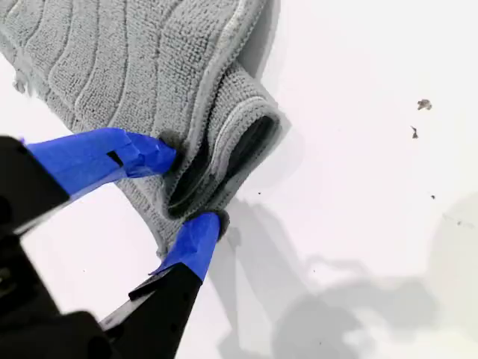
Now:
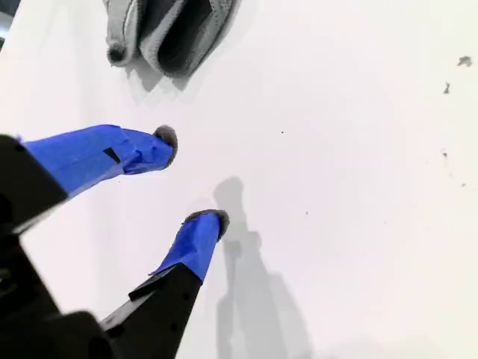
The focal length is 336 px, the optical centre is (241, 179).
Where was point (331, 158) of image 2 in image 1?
[320, 213]
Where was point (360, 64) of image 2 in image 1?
[318, 117]
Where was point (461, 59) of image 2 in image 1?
[420, 103]
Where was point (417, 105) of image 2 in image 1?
[390, 153]
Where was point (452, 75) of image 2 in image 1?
[416, 119]
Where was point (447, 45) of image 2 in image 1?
[403, 91]
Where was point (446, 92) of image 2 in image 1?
[414, 136]
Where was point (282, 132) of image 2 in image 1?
[259, 194]
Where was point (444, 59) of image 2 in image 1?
[404, 105]
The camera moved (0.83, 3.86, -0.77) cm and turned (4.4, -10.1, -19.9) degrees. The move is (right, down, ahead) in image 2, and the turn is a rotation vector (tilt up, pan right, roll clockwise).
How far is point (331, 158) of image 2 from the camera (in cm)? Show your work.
Match in image 1: (320, 213)
Lens distortion: small
Without the rotation = (320, 213) rotated by (-4.4, 10.1, 19.9) degrees = (364, 279)
Disparity in y = 279 − 158 = 121 px
Pixels from centre = 279 − 179 = 100 px
Depth = (focal length × move down − pixels from centre × move ahead) / disparity = (336 × 3.86 − 100 × (-0.77)) / 121 = (1296.96 − (-77)) / 121 = 1373.96 / 121 = 11.4 cm
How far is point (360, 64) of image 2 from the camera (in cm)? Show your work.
Match in image 1: (318, 117)
Lens distortion: small
Without the rotation = (318, 117) rotated by (-4.4, 10.1, 19.9) degrees = (395, 182)
Disparity in y = 182 − 64 = 118 px
Pixels from centre = 182 − 179 = 3 px
Depth = (focal length × move down − pixels from centre × move ahead) / disparity = (336 × 3.86 − 3 × (-0.77)) / 118 = (1296.96 − (-2.31)) / 118 = 1299.27 / 118 = 11.0 cm
